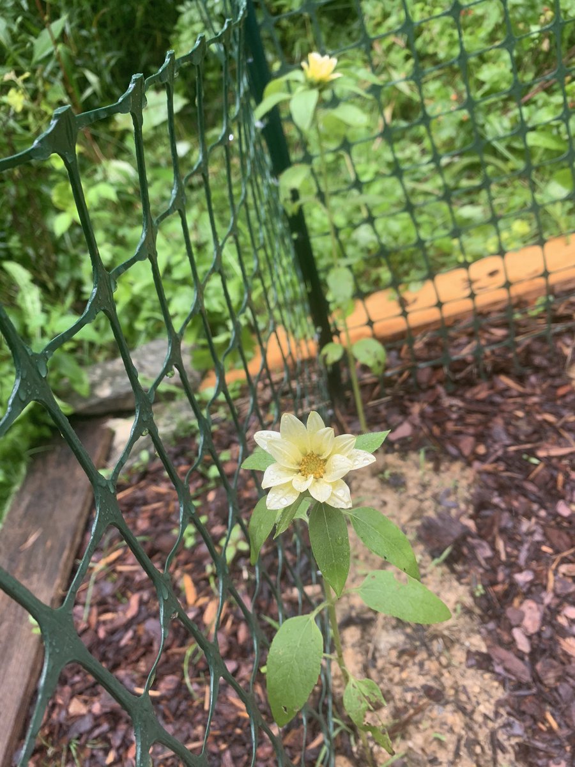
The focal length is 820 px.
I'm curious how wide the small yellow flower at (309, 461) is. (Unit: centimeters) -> ~8.0cm.
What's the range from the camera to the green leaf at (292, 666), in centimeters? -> ~59.8cm.
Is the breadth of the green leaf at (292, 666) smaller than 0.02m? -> No.
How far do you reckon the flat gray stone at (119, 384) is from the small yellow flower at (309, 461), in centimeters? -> ~77.4cm.
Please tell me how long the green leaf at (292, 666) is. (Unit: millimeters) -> ~83mm.
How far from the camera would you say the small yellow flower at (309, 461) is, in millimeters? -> ~574mm.
